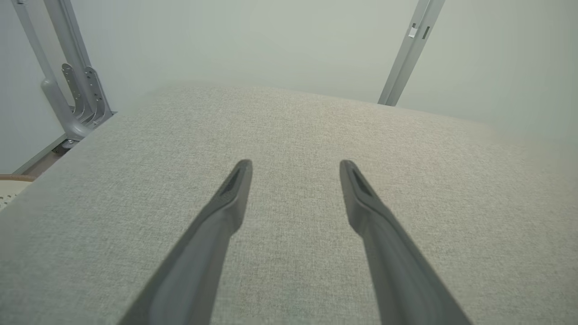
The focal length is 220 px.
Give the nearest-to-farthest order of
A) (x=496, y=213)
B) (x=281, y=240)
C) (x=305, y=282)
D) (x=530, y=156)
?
(x=305, y=282), (x=281, y=240), (x=496, y=213), (x=530, y=156)

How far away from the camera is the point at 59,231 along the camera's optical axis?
6.72 inches

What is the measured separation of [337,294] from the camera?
0.539ft

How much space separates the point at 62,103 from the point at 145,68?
261mm

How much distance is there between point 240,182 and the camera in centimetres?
8.9

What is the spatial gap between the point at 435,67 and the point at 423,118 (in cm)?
40.2

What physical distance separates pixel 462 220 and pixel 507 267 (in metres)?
0.053

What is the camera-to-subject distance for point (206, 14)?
0.611m

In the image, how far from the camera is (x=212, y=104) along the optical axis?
0.352m

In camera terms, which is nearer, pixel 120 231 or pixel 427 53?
pixel 120 231

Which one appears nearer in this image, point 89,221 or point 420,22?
point 89,221

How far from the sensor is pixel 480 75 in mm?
712

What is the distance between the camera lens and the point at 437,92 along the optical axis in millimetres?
753

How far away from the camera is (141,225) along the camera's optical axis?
0.599 feet

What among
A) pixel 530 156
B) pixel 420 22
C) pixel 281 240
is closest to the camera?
pixel 281 240

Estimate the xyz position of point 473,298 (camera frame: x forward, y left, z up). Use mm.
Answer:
(173, -150, -121)

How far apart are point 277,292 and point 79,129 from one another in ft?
2.842

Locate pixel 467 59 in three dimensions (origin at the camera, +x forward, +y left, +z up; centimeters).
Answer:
(68.3, -56.0, 30.2)

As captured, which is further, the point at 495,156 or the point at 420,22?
the point at 420,22

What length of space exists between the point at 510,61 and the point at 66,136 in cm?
145.8

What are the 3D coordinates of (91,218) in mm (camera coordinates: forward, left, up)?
(183, 176, -57)

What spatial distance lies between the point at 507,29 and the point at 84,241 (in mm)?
1035

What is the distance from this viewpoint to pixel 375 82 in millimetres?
732
